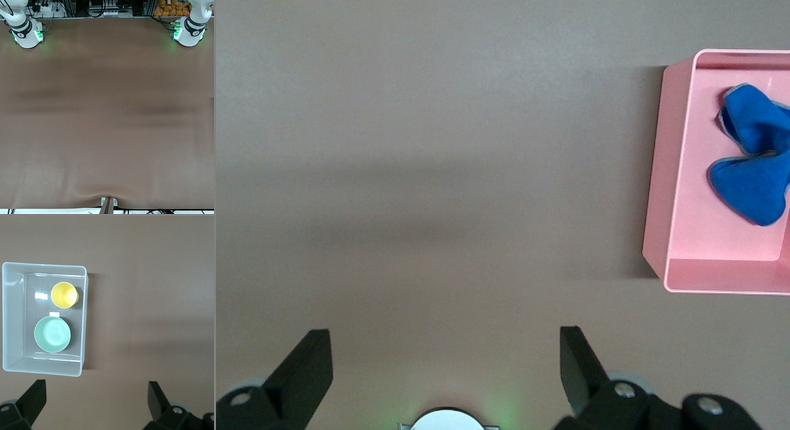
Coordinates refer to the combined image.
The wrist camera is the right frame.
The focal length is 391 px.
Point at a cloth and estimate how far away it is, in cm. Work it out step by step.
Pixel: (751, 154)
Edge pixels: (742, 216), (765, 94)
Size in pixels = √((765 − 742)² + (216 − 94)²) = 124 px
Physical size ≈ 18.2 cm
Depth = focal length × physical size ÷ size in pixels = 391 × 18.2 ÷ 124 = 57.4 cm
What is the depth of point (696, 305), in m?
0.649
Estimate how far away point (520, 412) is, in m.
0.705
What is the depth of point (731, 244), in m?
0.623
